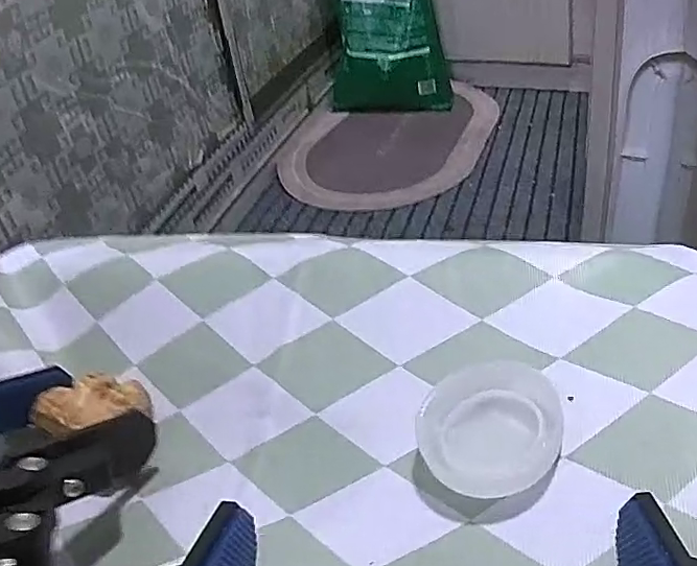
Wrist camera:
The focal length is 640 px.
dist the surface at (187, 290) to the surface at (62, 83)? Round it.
I get 24 in.

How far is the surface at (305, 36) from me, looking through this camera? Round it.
55 in from the camera.

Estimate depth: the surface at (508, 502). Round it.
The depth is 6 in.

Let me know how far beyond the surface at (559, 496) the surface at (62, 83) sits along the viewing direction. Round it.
23 in more distance.

